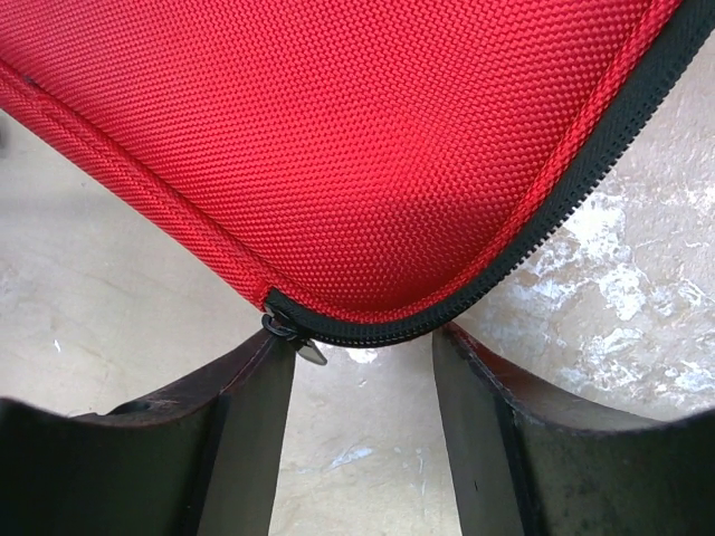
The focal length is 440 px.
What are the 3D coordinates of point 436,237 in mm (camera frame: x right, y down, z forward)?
(20, -11, 128)

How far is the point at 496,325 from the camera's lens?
0.619 ft

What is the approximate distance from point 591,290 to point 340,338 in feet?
0.36

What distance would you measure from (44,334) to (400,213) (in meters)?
0.25

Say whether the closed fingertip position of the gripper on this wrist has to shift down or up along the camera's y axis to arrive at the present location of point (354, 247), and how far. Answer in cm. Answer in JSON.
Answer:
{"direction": "up", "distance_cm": 2.6}

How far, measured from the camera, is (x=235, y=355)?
0.10 m

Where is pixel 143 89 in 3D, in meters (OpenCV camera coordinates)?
(-0.074, -0.061, 0.144)

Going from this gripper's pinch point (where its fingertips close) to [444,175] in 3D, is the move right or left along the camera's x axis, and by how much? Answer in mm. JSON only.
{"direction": "right", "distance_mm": 24}

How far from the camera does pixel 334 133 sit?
0.14 meters

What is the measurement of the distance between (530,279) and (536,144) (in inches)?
2.94

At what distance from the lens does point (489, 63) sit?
0.13 metres

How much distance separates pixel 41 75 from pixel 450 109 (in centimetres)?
14.4

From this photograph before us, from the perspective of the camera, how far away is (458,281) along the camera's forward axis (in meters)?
0.13

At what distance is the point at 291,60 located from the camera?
0.14 m

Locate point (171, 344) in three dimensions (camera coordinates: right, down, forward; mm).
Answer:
(-106, 38, 239)

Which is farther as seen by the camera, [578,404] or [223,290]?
[223,290]

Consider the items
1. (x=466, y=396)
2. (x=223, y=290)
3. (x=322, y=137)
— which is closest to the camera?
(x=466, y=396)

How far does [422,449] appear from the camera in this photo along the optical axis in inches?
7.95

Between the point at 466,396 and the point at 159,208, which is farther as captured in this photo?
the point at 159,208

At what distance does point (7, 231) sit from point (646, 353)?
1.156 ft

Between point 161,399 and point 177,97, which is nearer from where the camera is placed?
point 161,399

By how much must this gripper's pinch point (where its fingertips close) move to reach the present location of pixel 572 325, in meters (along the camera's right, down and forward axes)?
(0.086, 0.003, 0.031)

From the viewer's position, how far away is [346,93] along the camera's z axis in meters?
0.14

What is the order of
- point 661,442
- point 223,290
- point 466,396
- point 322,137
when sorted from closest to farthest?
point 661,442 < point 466,396 < point 322,137 < point 223,290

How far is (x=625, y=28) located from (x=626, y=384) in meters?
0.13

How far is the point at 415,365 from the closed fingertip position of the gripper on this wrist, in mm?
61

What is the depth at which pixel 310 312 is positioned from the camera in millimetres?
136
